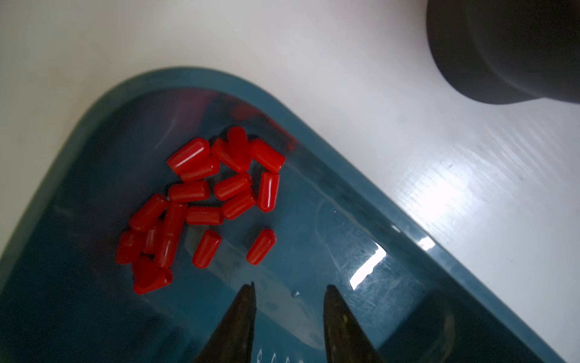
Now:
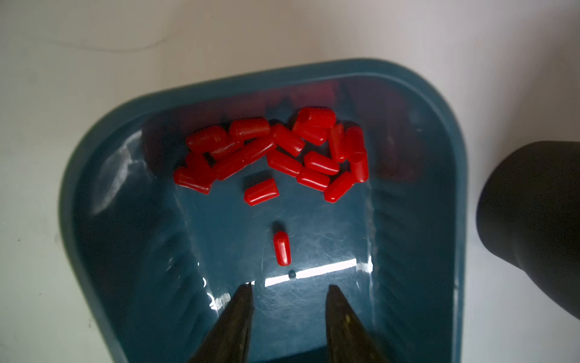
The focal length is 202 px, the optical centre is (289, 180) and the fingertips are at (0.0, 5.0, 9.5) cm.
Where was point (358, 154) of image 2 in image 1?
[251, 148]
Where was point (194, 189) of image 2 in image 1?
[157, 288]
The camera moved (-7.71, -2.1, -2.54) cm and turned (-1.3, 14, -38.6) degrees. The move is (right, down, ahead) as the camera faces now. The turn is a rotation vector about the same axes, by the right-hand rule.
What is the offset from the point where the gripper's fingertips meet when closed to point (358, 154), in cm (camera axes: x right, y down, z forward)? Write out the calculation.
Same point in image 1: (251, 148)
Lens distortion: small
Corrected for the turn = (251, 148) rotated by (1.3, -14, 38.6) degrees = (233, 107)
Disparity in x = 233 - 358 = -125 px
Pixels from centre = 233 - 289 = -56 px
Depth = (focal length * move right - pixels from centre * move ahead) / disparity = (202 * (-7.71) - (-56) * (-2.54)) / (-125) = (-1557.42 - 142.24) / (-125) = -1699.66 / (-125) = 13.6 cm
Right of the camera = (x - centre x) * depth / focal length = (358 - 289) * 13.6 / 202 = 4.6 cm
Down from the camera = (y - centre y) * depth / focal length = (154 - 180) * 13.6 / 202 = -1.8 cm
From the fingertips = (right, down, depth) - fingertips = (4.6, -1.8, 13.6) - (0.0, 5.0, 9.5) = (4.6, -6.8, 4.1) cm
Between the fingers? no
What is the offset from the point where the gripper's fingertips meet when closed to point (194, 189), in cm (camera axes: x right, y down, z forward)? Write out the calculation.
Same point in image 1: (157, 288)
Lens distortion: small
Corrected for the turn = (157, 288) rotated by (1.3, -14, 38.6) degrees = (23, 159)
Disparity in x = 23 - 194 = -171 px
Pixels from centre = 23 - 289 = -266 px
Depth = (focal length * move right - pixels from centre * move ahead) / disparity = (202 * (-7.71) - (-266) * (-2.54)) / (-171) = (-1557.42 - 675.64) / (-171) = -2233.06 / (-171) = 13.1 cm
Right of the camera = (x - centre x) * depth / focal length = (194 - 289) * 13.1 / 202 = -6.2 cm
Down from the camera = (y - centre y) * depth / focal length = (189 - 180) * 13.1 / 202 = 0.6 cm
From the fingertips = (right, down, depth) - fingertips = (-6.2, 0.6, 13.1) - (0.0, 5.0, 9.5) = (-6.2, -4.4, 3.6) cm
Between the fingers? no
